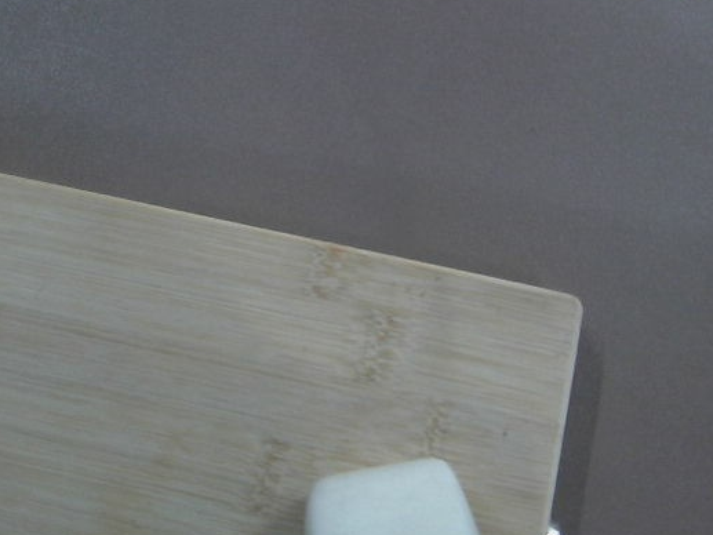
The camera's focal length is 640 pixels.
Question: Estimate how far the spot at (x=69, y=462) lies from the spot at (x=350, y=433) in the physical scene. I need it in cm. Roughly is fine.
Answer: 7 cm

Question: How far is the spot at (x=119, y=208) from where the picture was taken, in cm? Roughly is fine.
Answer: 18 cm

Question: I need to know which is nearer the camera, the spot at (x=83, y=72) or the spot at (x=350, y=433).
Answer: the spot at (x=350, y=433)

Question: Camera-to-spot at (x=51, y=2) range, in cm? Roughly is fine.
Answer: 21 cm

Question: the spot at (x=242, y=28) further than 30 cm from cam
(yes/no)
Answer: no

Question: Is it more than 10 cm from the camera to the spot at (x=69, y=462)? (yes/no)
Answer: yes

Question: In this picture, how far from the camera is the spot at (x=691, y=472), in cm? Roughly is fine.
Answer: 18 cm

